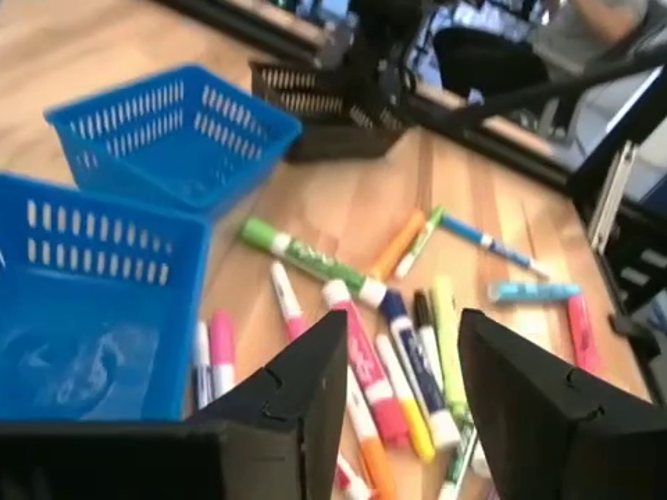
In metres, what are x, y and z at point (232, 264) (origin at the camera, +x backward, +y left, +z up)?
(-0.330, 0.072, -0.011)

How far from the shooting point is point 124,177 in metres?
0.28

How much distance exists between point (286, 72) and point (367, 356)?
32.3 cm

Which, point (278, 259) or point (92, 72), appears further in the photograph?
point (92, 72)

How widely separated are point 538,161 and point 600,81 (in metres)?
0.14

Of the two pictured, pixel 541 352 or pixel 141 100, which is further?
pixel 141 100

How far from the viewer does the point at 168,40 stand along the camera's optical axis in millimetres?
531

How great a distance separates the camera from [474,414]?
0.09 m

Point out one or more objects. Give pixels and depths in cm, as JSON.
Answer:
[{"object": "markers", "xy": [366, 353], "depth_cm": 30.2}]

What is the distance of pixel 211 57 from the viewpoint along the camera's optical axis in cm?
54.1

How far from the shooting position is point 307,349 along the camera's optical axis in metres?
0.08

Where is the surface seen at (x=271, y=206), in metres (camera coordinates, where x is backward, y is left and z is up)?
(-0.390, 0.052, 0.037)

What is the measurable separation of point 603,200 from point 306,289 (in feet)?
1.49

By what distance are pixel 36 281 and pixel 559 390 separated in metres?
0.29

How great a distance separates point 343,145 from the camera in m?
0.46

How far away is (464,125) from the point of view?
0.61 meters

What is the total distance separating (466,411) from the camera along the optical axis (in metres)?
0.30

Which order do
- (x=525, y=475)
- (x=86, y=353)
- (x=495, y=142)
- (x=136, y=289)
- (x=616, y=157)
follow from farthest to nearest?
(x=495, y=142) > (x=616, y=157) > (x=136, y=289) > (x=86, y=353) > (x=525, y=475)
